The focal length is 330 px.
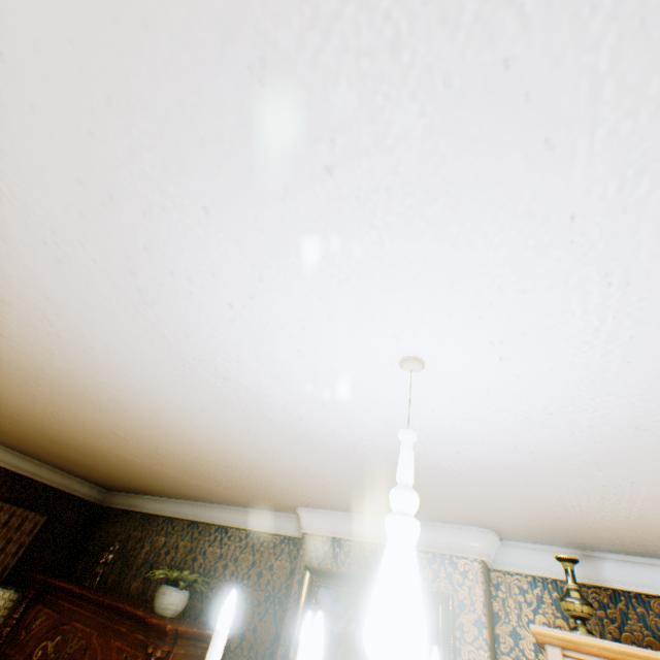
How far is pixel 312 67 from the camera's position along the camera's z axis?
2.26 ft

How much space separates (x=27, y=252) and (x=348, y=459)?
2058 mm

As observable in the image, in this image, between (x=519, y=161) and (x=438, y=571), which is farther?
(x=438, y=571)

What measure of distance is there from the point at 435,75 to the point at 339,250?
1.57 ft

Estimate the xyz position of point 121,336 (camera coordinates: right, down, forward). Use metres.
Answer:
(-1.07, 0.03, 1.69)

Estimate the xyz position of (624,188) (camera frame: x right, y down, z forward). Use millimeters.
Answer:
(654, -315, 733)

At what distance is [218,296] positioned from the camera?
1.30m

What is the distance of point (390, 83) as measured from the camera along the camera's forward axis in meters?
0.68

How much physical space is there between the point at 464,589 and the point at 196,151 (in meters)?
3.48

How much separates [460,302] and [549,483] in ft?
5.08

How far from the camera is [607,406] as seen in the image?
51.2 inches

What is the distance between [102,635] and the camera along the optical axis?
3.27 m

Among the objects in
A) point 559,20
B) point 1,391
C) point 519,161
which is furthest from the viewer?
point 1,391

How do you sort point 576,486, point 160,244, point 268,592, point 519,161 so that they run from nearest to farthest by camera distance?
point 519,161 < point 160,244 < point 576,486 < point 268,592

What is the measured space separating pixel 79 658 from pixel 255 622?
64.9 inches

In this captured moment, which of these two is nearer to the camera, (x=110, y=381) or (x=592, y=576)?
(x=110, y=381)

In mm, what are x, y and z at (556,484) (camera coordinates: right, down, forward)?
(1308, 891, 1907)

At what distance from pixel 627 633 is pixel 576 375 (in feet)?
8.76

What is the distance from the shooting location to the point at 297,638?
9.60 ft

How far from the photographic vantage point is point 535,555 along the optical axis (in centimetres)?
283

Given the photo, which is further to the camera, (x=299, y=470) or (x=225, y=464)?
(x=225, y=464)

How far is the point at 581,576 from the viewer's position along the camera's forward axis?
2.65 meters

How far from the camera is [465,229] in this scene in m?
0.88
